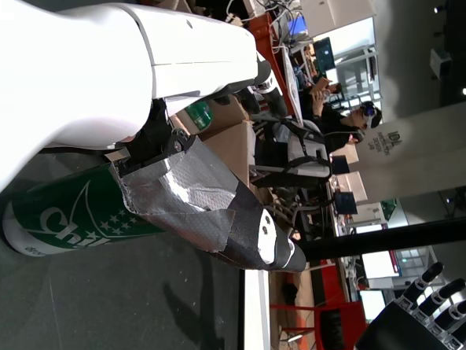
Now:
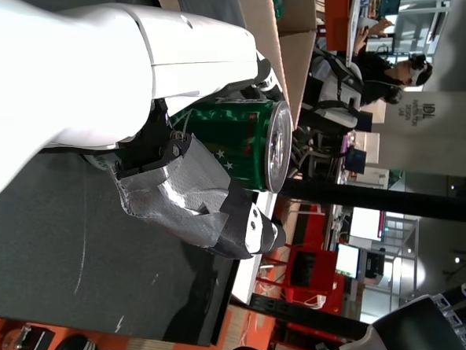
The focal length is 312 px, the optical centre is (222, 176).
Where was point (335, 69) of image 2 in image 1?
[294, 130]
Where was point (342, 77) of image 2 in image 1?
[302, 135]
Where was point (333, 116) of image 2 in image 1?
[306, 171]
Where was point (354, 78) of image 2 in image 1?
[313, 132]
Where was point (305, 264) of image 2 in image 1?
[332, 324]
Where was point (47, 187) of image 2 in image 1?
[18, 340]
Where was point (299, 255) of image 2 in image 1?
[323, 315]
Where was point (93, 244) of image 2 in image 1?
out of view
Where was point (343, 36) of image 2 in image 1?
[287, 104]
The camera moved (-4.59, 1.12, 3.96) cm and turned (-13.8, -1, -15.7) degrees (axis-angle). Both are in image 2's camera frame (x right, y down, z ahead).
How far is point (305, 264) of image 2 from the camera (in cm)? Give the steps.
Match in image 1: (332, 324)
Lens distortion: small
Without the rotation = (332, 324) rotated by (13.8, 1, 15.7) degrees = (297, 263)
Shift in x = 297 - 305 = -8 px, too small to triangulate
Depth ~ 254.2 cm
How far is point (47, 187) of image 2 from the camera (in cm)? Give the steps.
Match in image 1: (18, 340)
Lens distortion: small
Without the rotation = (18, 340) rotated by (13.8, 1, 15.7) degrees = (15, 199)
Shift in x = 15 - 47 = -32 px
Pixels from centre = 15 - 222 = -207 px
Depth = (focal length * move right - pixels from centre * move ahead) / shift = (312 * (-4.59) - (-207) * 3.96) / (-32) = (-1432.08 - (-819.72)) / (-32) = -612.36 / (-32) = 19.1 cm
